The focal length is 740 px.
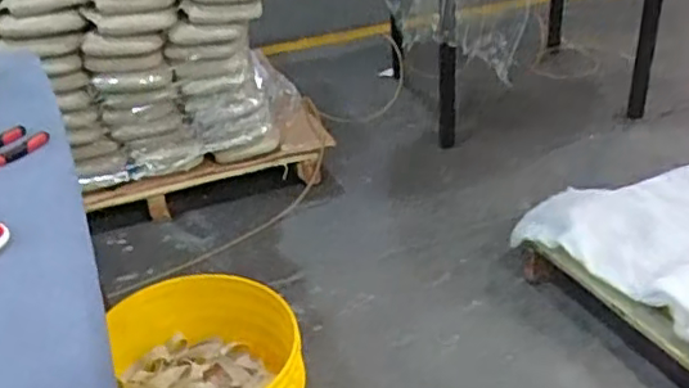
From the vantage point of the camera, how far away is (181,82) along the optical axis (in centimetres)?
204.6

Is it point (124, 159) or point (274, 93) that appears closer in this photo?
point (124, 159)

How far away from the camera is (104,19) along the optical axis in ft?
6.235

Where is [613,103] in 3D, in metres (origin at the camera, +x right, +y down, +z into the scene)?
(0.886, -0.301, 2.537)

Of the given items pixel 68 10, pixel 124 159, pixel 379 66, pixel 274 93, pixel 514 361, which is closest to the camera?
pixel 514 361

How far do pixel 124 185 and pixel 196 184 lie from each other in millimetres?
209

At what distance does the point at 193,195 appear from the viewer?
2.185 m

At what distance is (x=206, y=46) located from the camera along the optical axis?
196.7 centimetres

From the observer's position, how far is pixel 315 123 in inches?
93.69

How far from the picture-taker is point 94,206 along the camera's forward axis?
2122mm

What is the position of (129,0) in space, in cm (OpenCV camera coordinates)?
(-55.9, -50.2, 187.6)

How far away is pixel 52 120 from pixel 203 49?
981 mm

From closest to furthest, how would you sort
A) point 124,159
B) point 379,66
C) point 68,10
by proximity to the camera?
point 68,10
point 124,159
point 379,66

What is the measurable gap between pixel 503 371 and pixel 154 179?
113.6 cm

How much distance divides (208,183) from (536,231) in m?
0.964

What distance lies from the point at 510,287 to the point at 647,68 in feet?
2.772

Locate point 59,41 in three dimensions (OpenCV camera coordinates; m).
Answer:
(-0.772, -0.413, 1.944)

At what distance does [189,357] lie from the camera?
125.8 centimetres

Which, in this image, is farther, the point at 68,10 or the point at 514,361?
the point at 68,10

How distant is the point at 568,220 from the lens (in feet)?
5.505

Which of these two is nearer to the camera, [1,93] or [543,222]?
[1,93]

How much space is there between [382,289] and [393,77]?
1362 mm

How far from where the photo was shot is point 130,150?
2093mm
